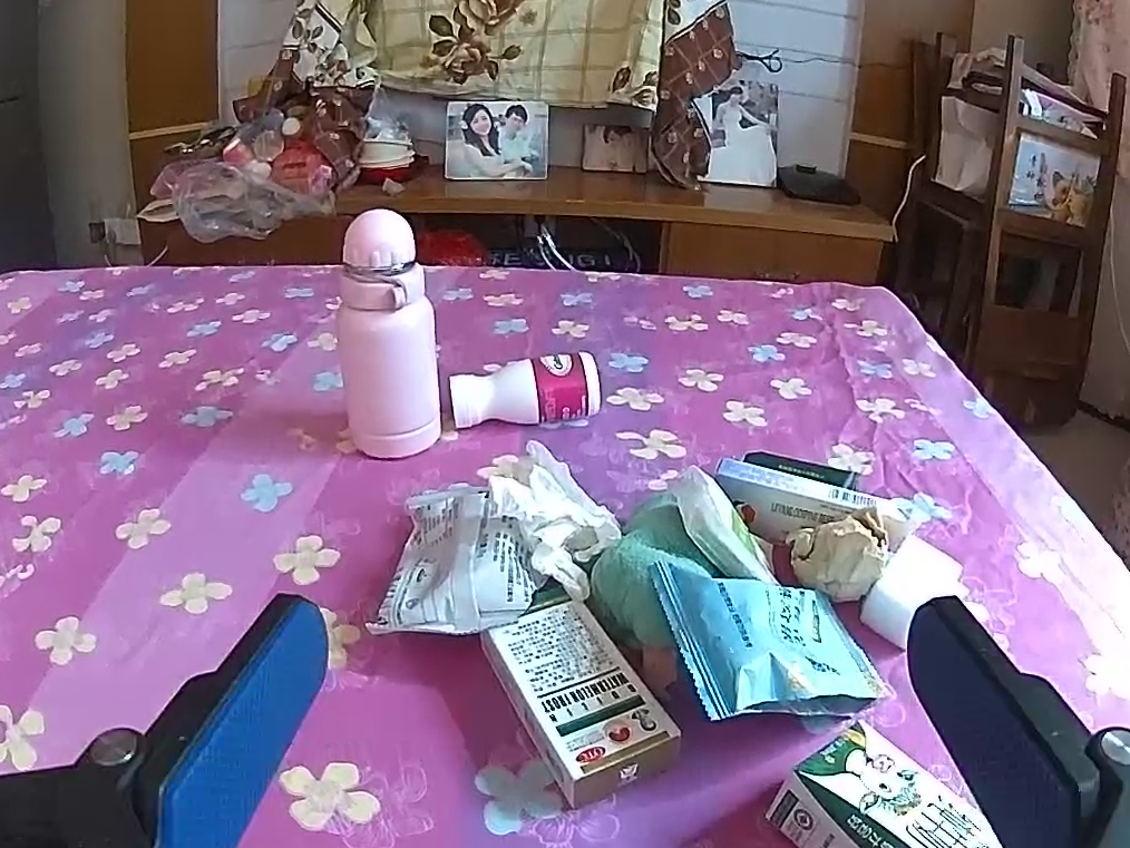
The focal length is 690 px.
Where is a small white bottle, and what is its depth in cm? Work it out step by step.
Position in the image: (532, 393)
Edge pixels: (447, 400), (600, 384)
Span in the image = √((600 − 447)² + (400 − 384)²) = 154 px
Actual span ≈ 11.2 cm
Distance = focal length × actual span / span in the image = 690 × 11.2 / 154 = 50.2 cm
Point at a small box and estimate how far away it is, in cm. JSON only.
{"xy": [587, 689], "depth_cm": 27.4}
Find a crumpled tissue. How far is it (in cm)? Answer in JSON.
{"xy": [554, 510], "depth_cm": 34.9}
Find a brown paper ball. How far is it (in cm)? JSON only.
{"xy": [838, 549], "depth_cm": 34.6}
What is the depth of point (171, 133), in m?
1.540
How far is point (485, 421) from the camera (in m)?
0.515
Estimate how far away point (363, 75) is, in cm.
141.7
